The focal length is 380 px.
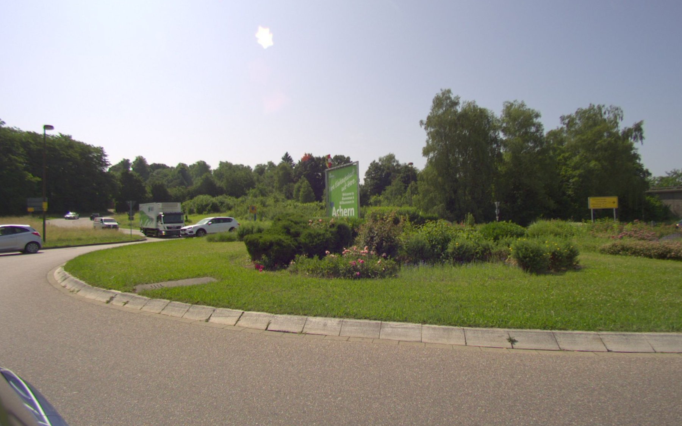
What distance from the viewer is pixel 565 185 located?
195 ft

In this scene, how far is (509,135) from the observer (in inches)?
2126

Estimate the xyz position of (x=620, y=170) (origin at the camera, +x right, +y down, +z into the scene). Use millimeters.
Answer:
(45100, -6716, 61895)

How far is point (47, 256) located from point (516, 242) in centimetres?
1902

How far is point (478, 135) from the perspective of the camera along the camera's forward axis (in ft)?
168

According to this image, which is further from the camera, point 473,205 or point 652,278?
point 473,205

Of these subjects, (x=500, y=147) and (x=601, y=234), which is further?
(x=500, y=147)

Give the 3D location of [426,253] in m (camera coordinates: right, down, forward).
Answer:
(2.13, 0.98, 9.51)

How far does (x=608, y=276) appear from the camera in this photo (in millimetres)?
7794

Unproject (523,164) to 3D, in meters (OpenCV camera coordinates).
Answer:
(24.91, -6.44, 52.20)

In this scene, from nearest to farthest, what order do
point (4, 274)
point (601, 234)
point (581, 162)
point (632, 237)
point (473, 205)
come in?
1. point (4, 274)
2. point (632, 237)
3. point (601, 234)
4. point (473, 205)
5. point (581, 162)

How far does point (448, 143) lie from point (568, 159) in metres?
26.2

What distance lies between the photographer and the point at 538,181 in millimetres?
51488

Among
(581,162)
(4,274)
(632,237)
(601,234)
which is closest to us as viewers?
(4,274)

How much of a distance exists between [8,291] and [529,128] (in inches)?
2293

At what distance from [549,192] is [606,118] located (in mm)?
25854

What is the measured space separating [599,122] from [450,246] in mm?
78697

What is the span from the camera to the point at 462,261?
9.41 metres

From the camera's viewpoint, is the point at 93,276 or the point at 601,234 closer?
the point at 93,276

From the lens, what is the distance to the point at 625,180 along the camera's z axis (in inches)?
2551

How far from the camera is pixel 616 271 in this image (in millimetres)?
8598

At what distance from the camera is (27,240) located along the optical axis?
18798mm

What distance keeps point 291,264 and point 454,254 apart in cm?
404
